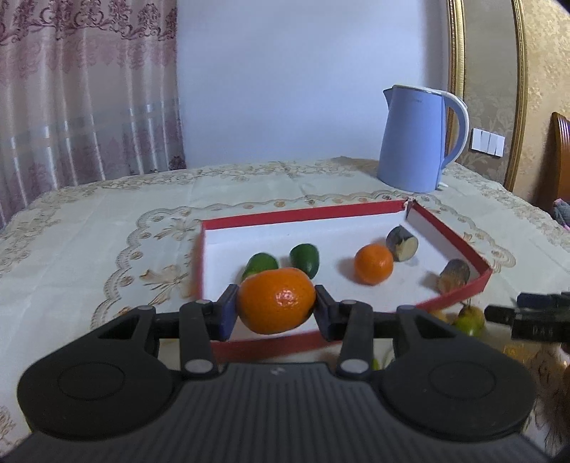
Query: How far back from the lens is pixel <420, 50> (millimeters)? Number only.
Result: 799
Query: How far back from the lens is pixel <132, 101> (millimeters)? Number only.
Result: 944
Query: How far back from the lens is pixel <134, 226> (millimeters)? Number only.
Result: 378
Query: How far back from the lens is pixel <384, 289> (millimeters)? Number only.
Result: 264
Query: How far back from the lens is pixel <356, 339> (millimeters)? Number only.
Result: 73
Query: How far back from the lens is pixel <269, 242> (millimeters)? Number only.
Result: 338
